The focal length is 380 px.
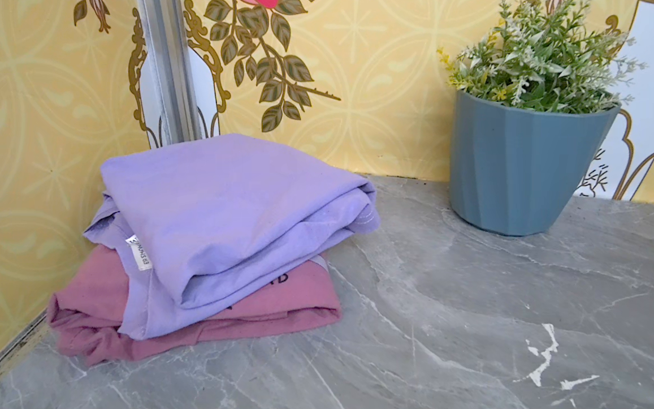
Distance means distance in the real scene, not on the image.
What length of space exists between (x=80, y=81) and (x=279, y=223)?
0.862 feet

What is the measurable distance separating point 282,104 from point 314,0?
12.4cm

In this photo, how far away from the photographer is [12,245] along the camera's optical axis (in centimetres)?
30.9

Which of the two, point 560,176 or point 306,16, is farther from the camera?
point 306,16

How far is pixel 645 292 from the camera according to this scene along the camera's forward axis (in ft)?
1.078

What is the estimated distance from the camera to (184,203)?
0.310 meters

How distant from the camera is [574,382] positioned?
0.826 feet

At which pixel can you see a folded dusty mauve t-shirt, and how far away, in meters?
(262, 321), 0.279 meters

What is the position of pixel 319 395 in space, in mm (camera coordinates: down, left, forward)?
(115, 5, 236)

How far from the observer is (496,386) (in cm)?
24.7

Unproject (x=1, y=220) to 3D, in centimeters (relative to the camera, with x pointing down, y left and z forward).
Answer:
(1.3, 26.8, 29.9)

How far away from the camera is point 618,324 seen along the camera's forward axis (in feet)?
0.976

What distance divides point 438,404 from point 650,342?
0.175 metres

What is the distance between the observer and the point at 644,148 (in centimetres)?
47.1

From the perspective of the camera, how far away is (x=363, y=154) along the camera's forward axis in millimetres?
535

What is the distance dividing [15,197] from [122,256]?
0.372 feet

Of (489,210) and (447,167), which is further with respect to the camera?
(447,167)

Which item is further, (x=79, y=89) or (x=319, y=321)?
(x=79, y=89)
